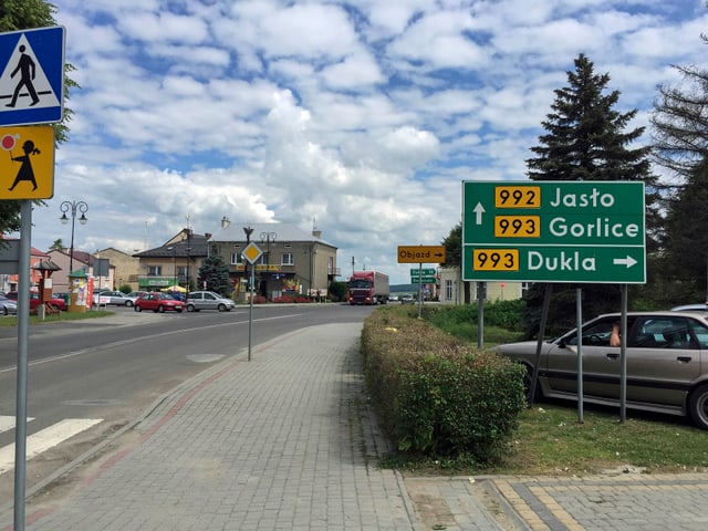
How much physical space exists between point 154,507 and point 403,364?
8.57ft

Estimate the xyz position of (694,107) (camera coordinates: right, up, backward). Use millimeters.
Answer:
(12081, 5599, -22219)

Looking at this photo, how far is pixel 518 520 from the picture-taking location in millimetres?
4605

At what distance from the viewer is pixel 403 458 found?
6027 millimetres

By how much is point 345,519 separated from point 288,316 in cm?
3659

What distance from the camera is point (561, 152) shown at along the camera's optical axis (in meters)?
20.5

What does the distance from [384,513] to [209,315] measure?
39.1 metres

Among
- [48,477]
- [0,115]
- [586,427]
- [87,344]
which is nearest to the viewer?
[0,115]

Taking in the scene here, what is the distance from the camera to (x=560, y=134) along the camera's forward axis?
2064cm

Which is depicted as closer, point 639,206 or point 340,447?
point 340,447

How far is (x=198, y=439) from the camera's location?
23.3ft

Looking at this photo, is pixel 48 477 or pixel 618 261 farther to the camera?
pixel 618 261

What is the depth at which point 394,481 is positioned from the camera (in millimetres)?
5434

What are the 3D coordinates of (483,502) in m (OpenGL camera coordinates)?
(1.04, -1.89, -4.99)

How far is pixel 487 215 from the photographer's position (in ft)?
29.1

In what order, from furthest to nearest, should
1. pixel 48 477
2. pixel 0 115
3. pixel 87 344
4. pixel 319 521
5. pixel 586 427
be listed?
1. pixel 87 344
2. pixel 586 427
3. pixel 48 477
4. pixel 319 521
5. pixel 0 115

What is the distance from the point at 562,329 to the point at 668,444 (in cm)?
1388

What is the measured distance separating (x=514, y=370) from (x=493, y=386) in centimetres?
29

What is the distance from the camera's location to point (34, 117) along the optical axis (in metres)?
3.68

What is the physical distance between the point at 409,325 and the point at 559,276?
396cm

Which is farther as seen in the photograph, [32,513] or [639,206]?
[639,206]

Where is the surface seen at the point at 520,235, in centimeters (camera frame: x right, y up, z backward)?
(233, 43, -877)

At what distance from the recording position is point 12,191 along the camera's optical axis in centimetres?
362
